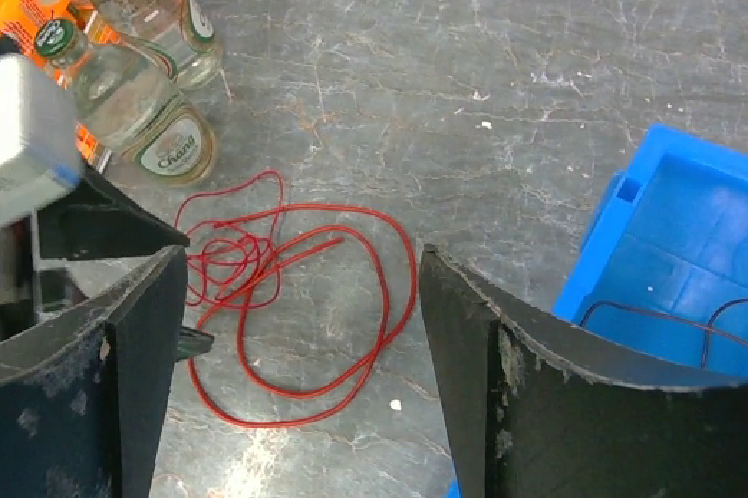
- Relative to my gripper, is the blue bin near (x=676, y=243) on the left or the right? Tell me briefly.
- The blue bin near (x=676, y=243) lies to the gripper's right.
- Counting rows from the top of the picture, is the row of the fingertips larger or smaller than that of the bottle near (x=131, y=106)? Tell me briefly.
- The row number is larger for the fingertips.
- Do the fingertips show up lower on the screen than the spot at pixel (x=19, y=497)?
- No.
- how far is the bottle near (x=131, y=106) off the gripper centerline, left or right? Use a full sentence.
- The horizontal offset in the image from the tool tip to the bottle near (x=131, y=106) is 0.110 m to the left.
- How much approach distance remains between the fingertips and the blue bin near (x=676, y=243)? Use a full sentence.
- Looking down the gripper's axis, the fingertips are behind the blue bin near (x=676, y=243) by 0.086 m.
